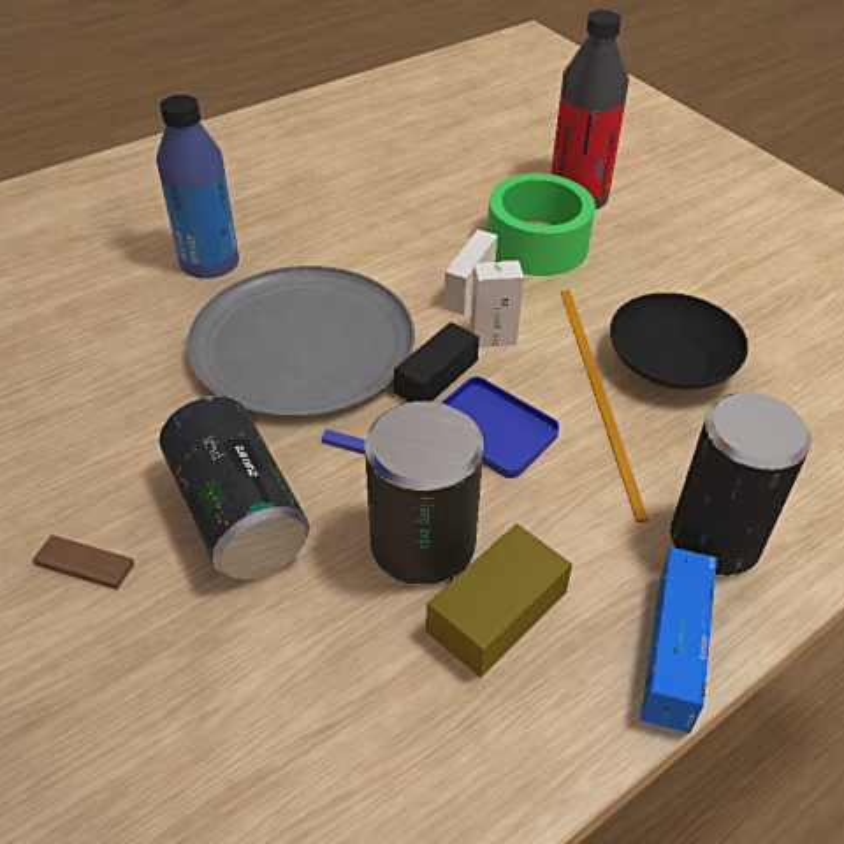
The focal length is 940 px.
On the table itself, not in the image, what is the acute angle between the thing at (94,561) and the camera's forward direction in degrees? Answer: 71°
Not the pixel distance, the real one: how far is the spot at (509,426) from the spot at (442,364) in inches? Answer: 3 inches
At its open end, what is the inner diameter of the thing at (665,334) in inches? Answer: 4 inches
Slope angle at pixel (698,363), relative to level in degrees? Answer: 3°
